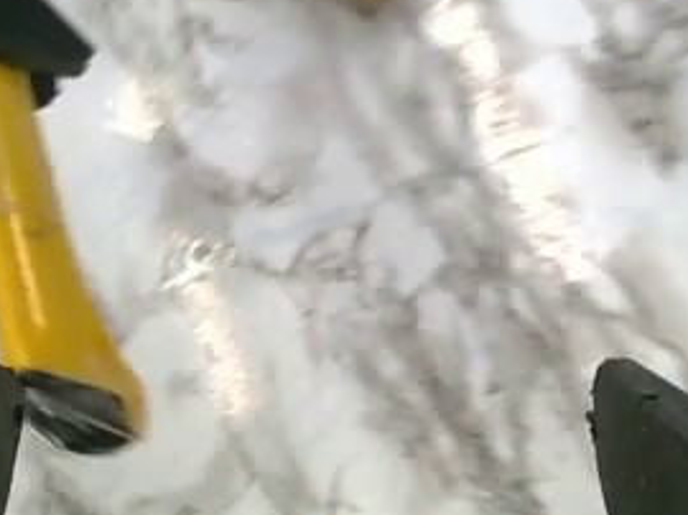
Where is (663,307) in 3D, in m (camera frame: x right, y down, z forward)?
(0.135, 0.021, 0.424)

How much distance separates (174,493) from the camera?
45.8cm

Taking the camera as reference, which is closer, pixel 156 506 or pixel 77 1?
pixel 156 506

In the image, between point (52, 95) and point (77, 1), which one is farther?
point (77, 1)

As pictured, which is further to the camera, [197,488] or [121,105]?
[121,105]

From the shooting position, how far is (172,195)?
478mm

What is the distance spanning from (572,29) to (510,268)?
0.365 ft

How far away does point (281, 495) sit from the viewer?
447 mm

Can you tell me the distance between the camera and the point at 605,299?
16.89 inches

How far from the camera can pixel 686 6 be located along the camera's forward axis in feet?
1.44

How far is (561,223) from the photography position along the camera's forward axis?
0.44m

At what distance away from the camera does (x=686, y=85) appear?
1.424ft

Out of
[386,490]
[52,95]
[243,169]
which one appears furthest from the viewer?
[243,169]

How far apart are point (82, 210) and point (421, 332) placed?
17.6 centimetres

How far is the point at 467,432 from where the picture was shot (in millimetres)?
434

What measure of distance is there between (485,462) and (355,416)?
2.36 inches

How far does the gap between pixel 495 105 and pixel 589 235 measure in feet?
0.24

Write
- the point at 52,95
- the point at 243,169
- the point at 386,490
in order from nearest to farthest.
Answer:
the point at 52,95
the point at 386,490
the point at 243,169

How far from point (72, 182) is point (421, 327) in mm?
186

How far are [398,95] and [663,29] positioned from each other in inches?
4.74

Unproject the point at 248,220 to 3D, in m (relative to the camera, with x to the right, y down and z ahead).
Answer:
(-0.045, -0.017, 0.468)

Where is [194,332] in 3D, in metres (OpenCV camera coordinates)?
(-0.069, 0.035, 0.466)

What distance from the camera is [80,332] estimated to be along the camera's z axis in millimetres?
224
